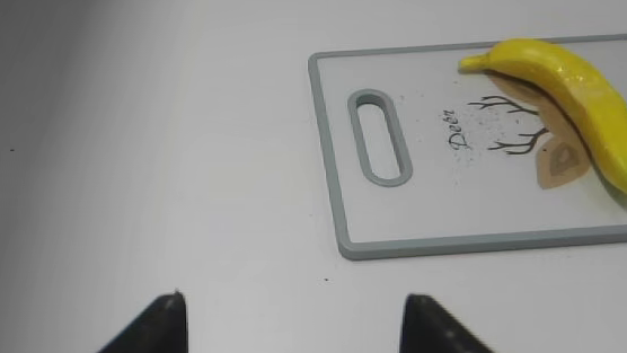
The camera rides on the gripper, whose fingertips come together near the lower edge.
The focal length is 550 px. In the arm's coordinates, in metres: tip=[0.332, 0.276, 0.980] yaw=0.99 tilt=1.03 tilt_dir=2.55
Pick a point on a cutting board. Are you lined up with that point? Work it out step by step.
Cutting board: at (417, 245)
Going straight down, the gripper lands: below the picture
Error right in the picture ≈ 0.095 m
Error up in the picture ≈ 0.164 m
Picture right, in the arm's axes = (cos(yaw), sin(yaw)) = (cos(0.99), sin(0.99)) = (0.549, 0.836)
Picture up, in the arm's axes = (-sin(yaw), cos(yaw)) = (-0.836, 0.549)
Move = error right × picture right + error up × picture up = 0.095 × (0.549, 0.836) + 0.164 × (-0.836, 0.549) = (-0.085, 0.169) m
New position = tip + move = (0.332, 0.276) + (-0.085, 0.169) = (0.247, 0.445) m
Distance to move = √((-0.085)² + 0.169²) = 0.189 m
Lined up (within 0.02 m)? 0.189 ≥ 0.02, so no
